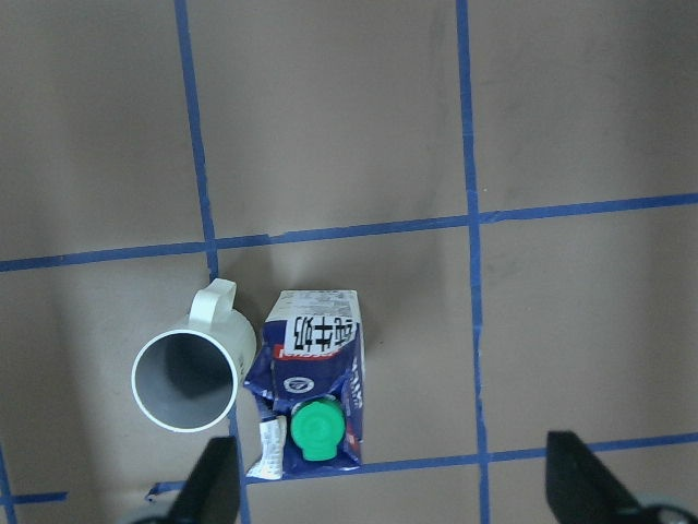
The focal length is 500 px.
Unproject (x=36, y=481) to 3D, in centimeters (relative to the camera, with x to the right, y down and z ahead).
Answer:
(-32.2, 22.6, 50.5)

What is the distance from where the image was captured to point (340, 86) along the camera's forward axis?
0.448 m

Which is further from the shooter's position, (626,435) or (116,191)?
(626,435)

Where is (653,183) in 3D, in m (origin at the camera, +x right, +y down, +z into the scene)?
(0.277, -0.069, 0.466)

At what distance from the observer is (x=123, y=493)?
0.510m

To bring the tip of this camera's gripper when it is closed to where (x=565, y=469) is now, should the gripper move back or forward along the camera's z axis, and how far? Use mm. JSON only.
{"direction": "back", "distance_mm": 28}

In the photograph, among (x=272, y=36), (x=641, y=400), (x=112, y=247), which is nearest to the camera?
(x=272, y=36)

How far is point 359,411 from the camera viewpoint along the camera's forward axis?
34.0cm

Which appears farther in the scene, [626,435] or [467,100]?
[626,435]

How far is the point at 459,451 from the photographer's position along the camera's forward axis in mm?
507

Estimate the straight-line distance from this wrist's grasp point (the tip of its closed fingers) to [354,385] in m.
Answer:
0.177

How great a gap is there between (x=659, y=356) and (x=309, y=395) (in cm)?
37.9

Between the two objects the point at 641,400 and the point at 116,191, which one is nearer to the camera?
the point at 116,191

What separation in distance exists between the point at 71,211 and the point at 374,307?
29.4 centimetres

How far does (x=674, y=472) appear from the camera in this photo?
514mm

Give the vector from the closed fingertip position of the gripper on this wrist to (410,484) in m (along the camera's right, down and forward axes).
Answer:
(0.045, 0.169, 0.352)

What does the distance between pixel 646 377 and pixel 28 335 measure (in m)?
0.602

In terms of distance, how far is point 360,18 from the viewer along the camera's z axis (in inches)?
17.25

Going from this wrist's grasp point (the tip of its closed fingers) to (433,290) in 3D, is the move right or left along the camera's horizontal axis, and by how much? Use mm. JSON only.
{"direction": "right", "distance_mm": 63}

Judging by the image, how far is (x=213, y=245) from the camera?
47.0cm

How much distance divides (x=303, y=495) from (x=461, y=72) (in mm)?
436

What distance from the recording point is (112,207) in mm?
462

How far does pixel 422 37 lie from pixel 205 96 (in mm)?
198

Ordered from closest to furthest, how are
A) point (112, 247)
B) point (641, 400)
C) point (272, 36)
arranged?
1. point (272, 36)
2. point (112, 247)
3. point (641, 400)

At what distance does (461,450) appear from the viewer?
0.507 metres

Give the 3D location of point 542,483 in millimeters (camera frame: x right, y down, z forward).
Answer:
(191, 229, 514)

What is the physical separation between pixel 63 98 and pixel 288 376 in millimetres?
332
